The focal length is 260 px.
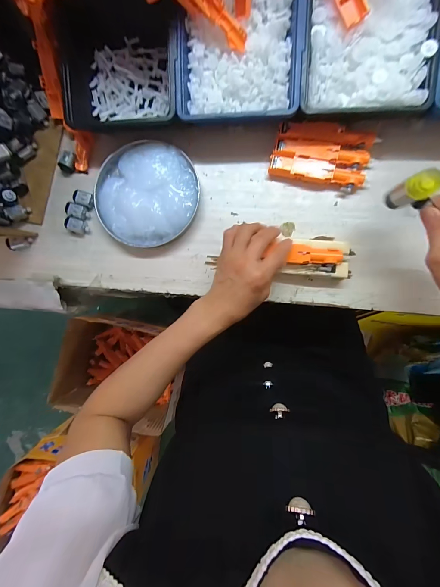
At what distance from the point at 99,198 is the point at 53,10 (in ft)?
0.724

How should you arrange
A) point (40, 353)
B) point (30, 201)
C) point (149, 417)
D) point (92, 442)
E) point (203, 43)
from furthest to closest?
1. point (40, 353)
2. point (149, 417)
3. point (30, 201)
4. point (203, 43)
5. point (92, 442)

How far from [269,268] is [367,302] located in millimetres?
164

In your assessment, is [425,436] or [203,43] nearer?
[203,43]

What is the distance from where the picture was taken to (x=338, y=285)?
13.74 inches

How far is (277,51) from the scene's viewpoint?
0.304 meters

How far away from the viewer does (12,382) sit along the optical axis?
124.3 centimetres

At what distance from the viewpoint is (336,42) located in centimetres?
29.5

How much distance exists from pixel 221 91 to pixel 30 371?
4.903 feet

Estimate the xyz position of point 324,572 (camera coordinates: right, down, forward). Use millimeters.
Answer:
(59, 157, 146)

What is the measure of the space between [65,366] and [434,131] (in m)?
0.875

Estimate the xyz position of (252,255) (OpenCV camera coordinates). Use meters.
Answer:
(0.035, -0.041, 0.281)

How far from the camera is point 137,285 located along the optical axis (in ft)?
1.216

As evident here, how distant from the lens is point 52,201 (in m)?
0.382

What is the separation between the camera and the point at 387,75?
0.293 metres

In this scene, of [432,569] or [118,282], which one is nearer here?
[432,569]

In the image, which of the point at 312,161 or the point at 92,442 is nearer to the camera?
the point at 92,442

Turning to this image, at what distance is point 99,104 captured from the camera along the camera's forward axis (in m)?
0.365

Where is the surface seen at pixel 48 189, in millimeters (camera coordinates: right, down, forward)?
(-254, -154, 384)

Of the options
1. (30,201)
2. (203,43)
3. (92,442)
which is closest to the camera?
(92,442)

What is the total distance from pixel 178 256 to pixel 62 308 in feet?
0.643

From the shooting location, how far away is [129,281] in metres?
0.372

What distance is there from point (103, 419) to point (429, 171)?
415 mm
